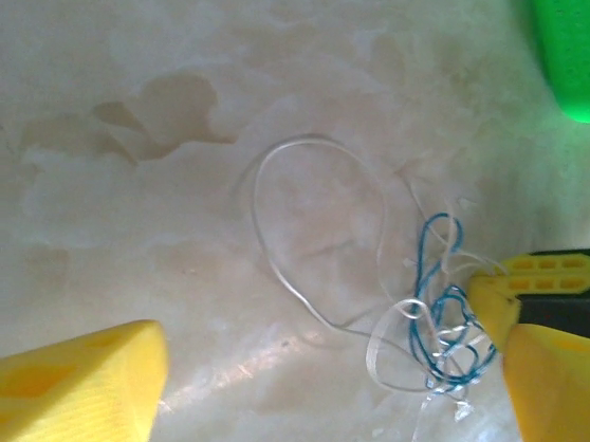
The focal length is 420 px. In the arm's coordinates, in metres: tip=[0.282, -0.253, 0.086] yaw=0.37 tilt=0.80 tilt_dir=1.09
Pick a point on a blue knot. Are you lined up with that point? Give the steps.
Blue knot: at (444, 305)
Where the gripper would land, going straight down: (214, 292)
Error right in the image ≈ 0.125 m
Error up in the image ≈ -0.022 m
Image right, in the arm's axes = (cos(yaw), sin(yaw)) = (cos(0.37), sin(0.37)) = (0.932, 0.362)
Image up, in the arm's axes = (-sin(yaw), cos(yaw)) = (-0.362, 0.932)
Move = error right × image right + error up × image up = 0.125 × (0.932, 0.362) + (-0.022) × (-0.362, 0.932) = (0.124, 0.025) m
Target = tip + move = (0.282, -0.253) + (0.124, 0.025) = (0.406, -0.228) m
Distance to move = √(0.124² + 0.025²) = 0.126 m
Lined up (within 0.02 m)? 0.126 ≥ 0.02, so no
